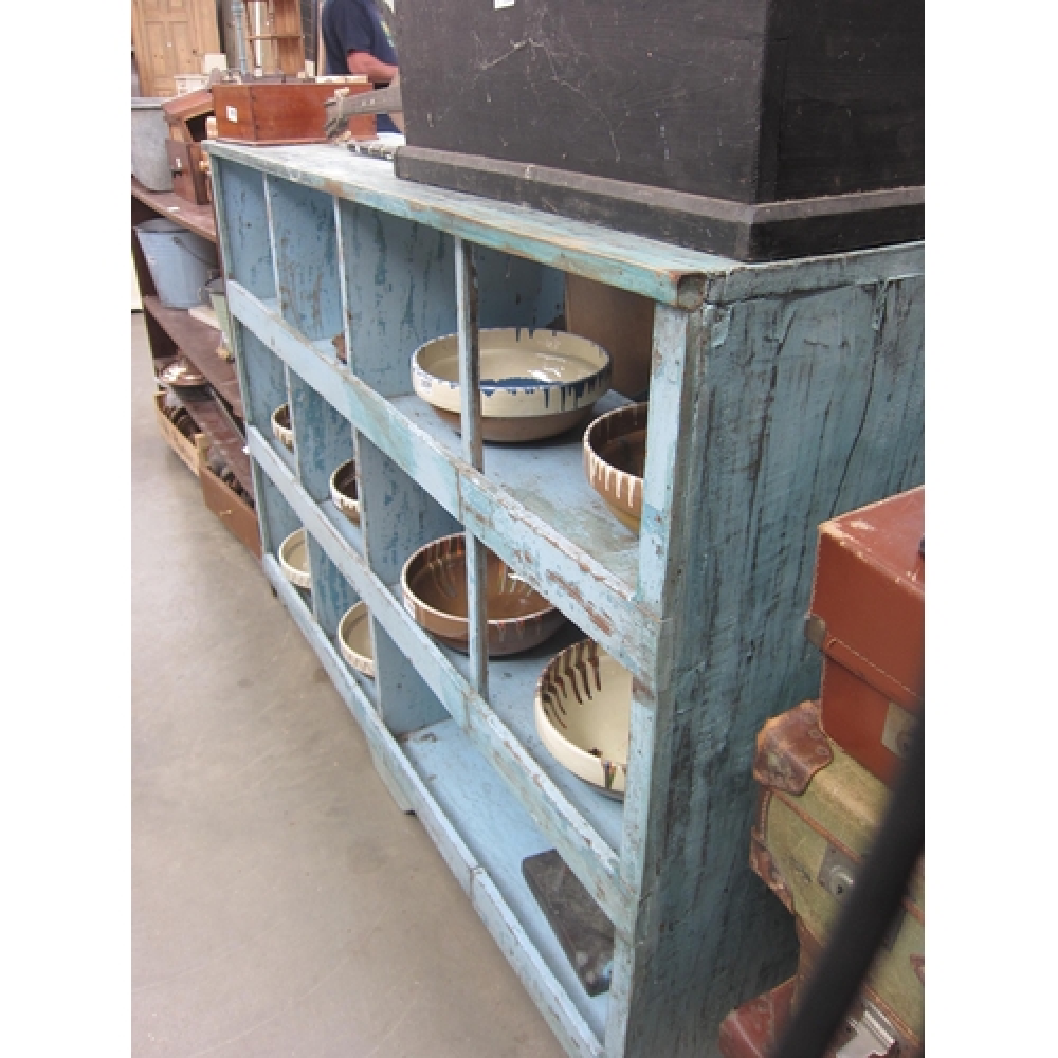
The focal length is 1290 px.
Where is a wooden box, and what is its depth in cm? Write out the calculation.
Position in the image: (284, 111)
Opposite edges: (216, 113), (373, 115)
Apparent size = √((373 - 216)² + (115 - 113)²) = 157 px
True size ≈ 36.5 cm
Depth = focal length × true size / apparent size = 1290 × 36.5 / 157 = 299.9 cm
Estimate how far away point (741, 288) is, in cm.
164.0
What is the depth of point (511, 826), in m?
2.686
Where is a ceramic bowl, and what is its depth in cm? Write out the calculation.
Position in the image: (517, 381)
Opposite edges: (411, 379), (608, 384)
Apparent size = √((608 - 411)² + (384 - 379)²) = 197 px
True size ≈ 34.3 cm
Depth = focal length × true size / apparent size = 1290 × 34.3 / 197 = 224.6 cm
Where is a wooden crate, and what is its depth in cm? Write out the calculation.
Position in the image: (178, 439)
Opposite edges: (155, 394), (199, 462)
Apparent size = √((199 - 155)² + (462 - 394)²) = 81 px
True size ≈ 29.0 cm
Depth = focal length × true size / apparent size = 1290 × 29.0 / 81 = 461.9 cm
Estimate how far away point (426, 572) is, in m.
2.696
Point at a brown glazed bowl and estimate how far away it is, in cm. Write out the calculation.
Position in the image: (451, 599)
Opposite edges: (405, 570), (553, 633)
Apparent size = √((553 - 405)² + (633 - 570)²) = 161 px
True size ≈ 33.5 cm
Depth = focal length × true size / apparent size = 1290 × 33.5 / 161 = 268.4 cm
